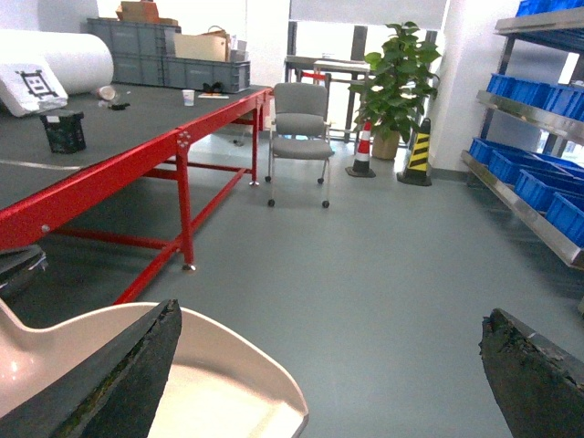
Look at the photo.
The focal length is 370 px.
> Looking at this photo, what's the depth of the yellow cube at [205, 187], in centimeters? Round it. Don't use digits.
not in this picture
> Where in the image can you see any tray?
[228, 383]
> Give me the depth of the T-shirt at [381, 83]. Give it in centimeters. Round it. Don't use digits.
not found
